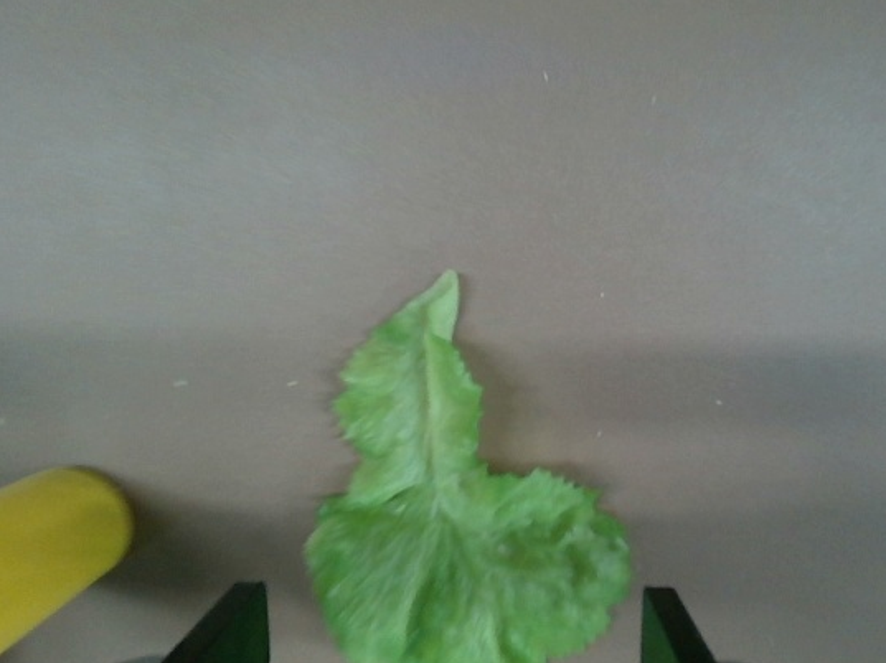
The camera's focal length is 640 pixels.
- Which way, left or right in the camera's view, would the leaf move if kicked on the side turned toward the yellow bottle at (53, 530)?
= right
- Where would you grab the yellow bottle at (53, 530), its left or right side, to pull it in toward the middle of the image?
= right
